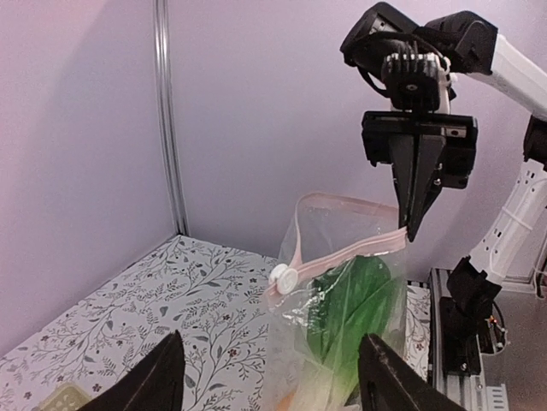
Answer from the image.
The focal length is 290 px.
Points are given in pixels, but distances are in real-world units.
The estimated distance from point (x=521, y=200) to point (x=285, y=272) is 16 in.
Point (x=348, y=26) is at a depth of 21 in.
Point (x=285, y=272) lies at roughly 6 in from the camera.
Point (x=25, y=222) sits 17 in from the camera.
